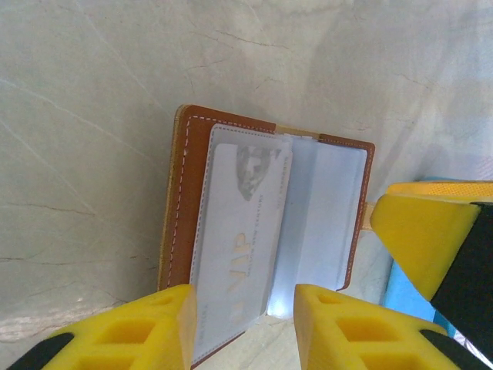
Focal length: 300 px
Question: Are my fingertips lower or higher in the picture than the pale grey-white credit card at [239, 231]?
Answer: Lower

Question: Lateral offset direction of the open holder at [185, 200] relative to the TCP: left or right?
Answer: Left

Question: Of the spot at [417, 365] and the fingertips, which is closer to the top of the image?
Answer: The fingertips

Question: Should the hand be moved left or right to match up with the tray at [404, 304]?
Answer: Right

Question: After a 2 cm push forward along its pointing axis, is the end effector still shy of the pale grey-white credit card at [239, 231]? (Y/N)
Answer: Y

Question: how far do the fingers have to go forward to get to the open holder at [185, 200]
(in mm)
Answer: 21 mm

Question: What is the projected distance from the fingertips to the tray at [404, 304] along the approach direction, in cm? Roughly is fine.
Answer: 12 cm

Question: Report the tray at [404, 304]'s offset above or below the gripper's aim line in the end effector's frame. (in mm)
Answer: Down by 135 mm

